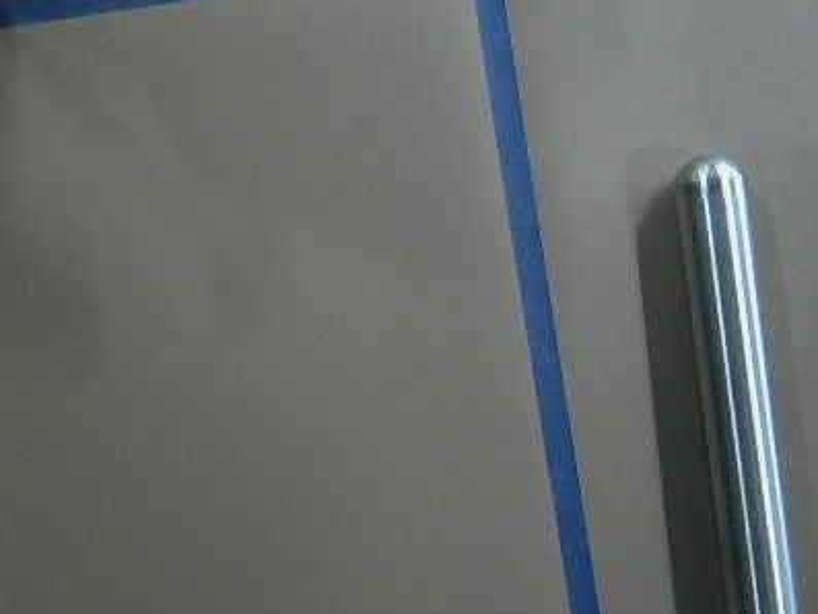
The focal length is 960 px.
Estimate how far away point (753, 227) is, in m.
0.33
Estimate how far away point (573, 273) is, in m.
0.32
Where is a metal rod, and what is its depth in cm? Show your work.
Position in the image: (757, 577)
Edge pixels: (707, 430), (773, 422)
Apparent size = sqrt((773 - 707)^2 + (430 - 422)^2) = 66 px
True size ≈ 2.1 cm
Depth = focal length * true size / apparent size = 960 * 2.1 / 66 = 30.5 cm
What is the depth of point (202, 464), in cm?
31.8
